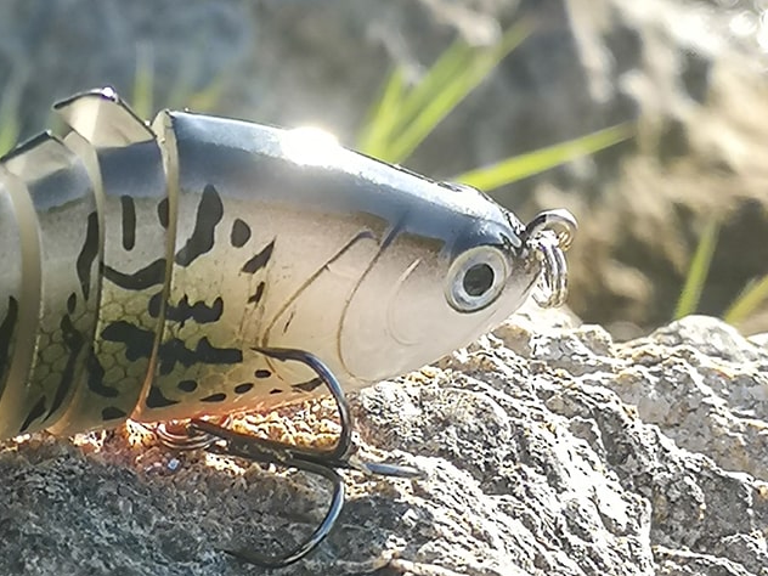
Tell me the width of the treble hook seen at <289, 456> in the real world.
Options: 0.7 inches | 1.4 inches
0.7 inches

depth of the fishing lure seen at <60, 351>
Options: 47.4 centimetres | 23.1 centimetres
23.1 centimetres

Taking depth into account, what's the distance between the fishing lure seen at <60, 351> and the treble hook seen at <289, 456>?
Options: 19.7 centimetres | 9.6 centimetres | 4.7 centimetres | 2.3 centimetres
2.3 centimetres

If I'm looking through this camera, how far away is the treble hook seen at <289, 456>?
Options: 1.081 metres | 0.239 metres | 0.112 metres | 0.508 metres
0.239 metres

